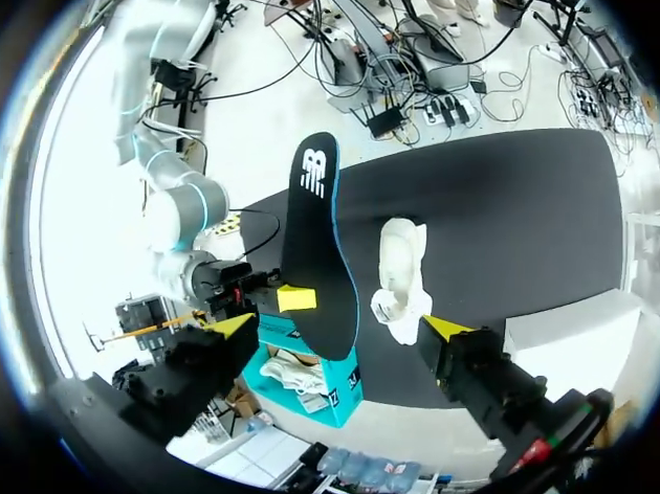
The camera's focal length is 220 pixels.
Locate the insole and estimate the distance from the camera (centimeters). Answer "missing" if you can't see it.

(319,256), 22.5 centimeters

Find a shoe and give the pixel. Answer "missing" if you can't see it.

(402,271)

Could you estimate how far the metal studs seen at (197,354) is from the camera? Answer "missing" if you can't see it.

missing

